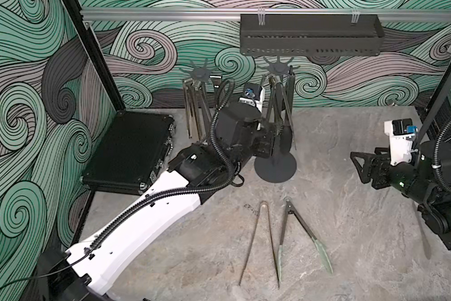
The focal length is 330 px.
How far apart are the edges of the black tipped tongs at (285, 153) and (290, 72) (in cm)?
22.5
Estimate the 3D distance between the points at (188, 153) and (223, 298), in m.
0.484
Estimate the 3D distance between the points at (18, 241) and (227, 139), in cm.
61.5
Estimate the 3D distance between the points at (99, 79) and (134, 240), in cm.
86.7
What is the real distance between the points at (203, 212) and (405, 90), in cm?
85.6
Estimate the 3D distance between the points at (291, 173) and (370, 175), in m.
0.399
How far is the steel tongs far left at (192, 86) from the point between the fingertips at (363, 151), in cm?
41.9
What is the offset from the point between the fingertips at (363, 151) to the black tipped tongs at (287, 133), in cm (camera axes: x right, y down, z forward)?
-17.0, -4.2, 10.6
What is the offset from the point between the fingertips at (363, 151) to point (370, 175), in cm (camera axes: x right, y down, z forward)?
-1.1, 4.6, -8.0
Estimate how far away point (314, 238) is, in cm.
90.0
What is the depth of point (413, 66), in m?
1.146
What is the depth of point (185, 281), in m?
0.844
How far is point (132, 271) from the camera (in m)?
0.859
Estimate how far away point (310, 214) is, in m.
0.964
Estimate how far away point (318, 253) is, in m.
0.884
